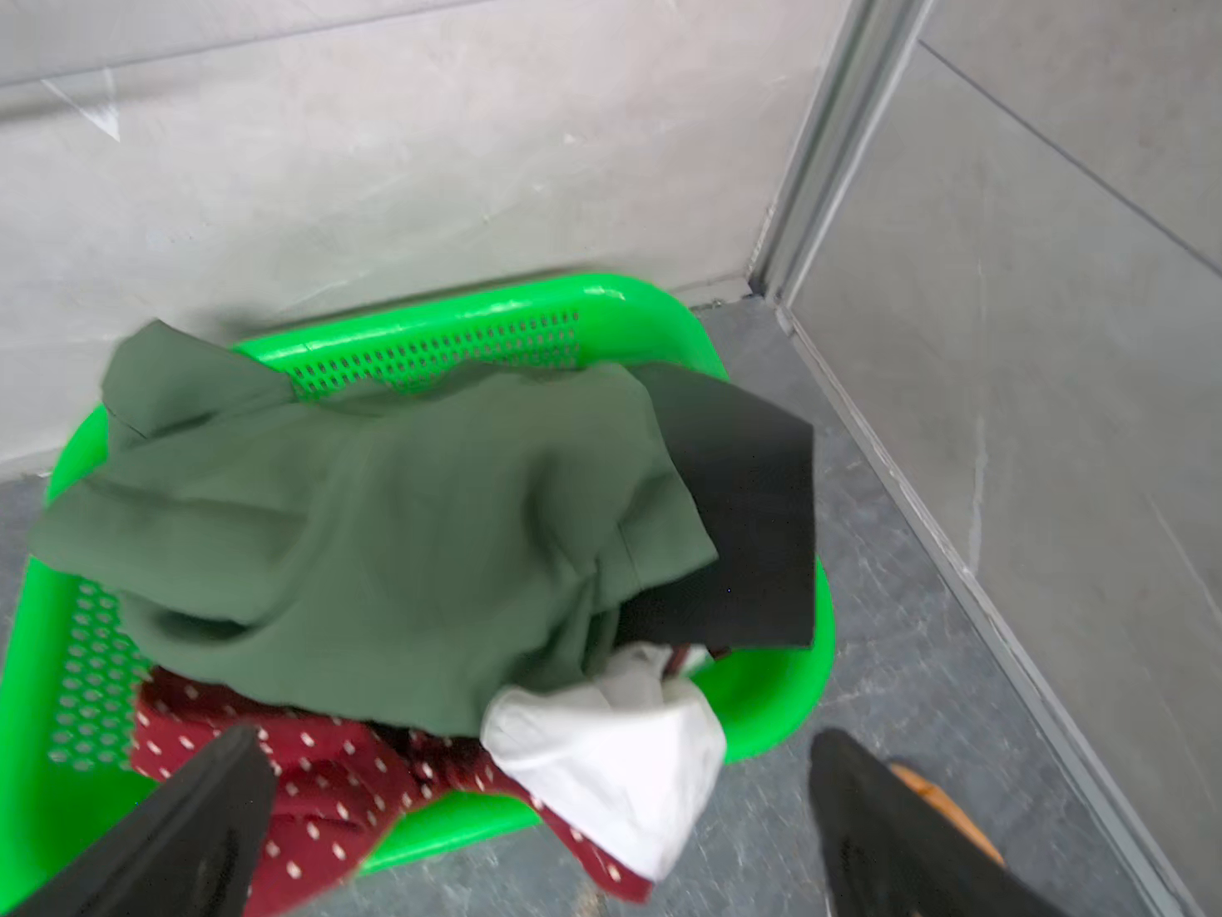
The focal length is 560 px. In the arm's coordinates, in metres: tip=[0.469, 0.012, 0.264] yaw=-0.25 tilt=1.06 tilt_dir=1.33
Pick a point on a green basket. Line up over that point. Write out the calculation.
Green basket: at (59, 788)
Spot straight below the gripper: (552, 795)
Error right in the picture: about -0.212 m
Error up in the picture: about 0.004 m
Picture right, in the arm's axes = (cos(yaw), sin(yaw)) = (cos(-0.25), sin(-0.25)) = (0.969, -0.247)
Picture up, in the arm's axes = (-sin(yaw), cos(yaw)) = (0.247, 0.969)
Move = error right * picture right + error up * picture up = -0.212 * (0.969, -0.247) + 0.004 * (0.247, 0.969) = (-0.204, 0.056) m
Target = tip + move = (0.469, 0.012) + (-0.204, 0.056) = (0.265, 0.068) m
Length of the move = sqrt((-0.204)^2 + 0.056^2) = 0.212 m
Lined up to begin with (within 0.02 m)? 0.212 >= 0.02, so no
